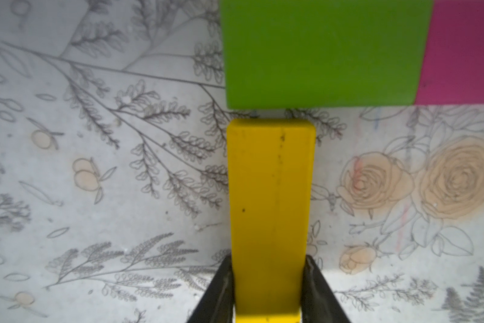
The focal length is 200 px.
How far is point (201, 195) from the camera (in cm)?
8.8
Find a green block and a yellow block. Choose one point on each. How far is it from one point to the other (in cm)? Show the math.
Green block: at (323, 50), depth ≈ 6.0 cm
Yellow block: at (271, 189), depth ≈ 7.3 cm
Difference in the image plane ≈ 4.3 cm
Depth difference = 7.3 − 6.0 = 1.3 cm
Total distance = √(difference in the image plane² + depth difference²) = √(4.3² + 1.3²) = 4.5 cm
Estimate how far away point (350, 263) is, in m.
0.10
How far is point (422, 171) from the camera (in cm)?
9.0
